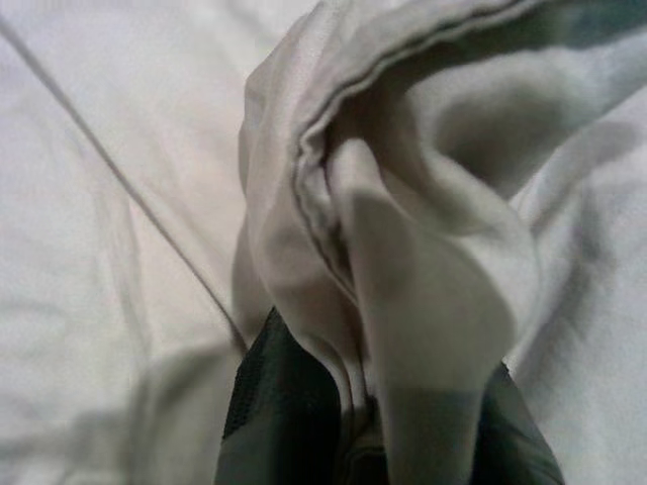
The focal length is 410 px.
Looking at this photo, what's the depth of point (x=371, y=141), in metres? Roughly 0.064 m from the viewpoint.
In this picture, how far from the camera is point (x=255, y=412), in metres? Point (x=255, y=412) sits about 0.057 m away.
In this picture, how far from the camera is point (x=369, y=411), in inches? Depth: 2.5 in.
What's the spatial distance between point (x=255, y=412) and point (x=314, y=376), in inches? Best guess: 0.4 in.
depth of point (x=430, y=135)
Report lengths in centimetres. It's about 6.2 cm away.
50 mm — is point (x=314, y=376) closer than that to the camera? nope
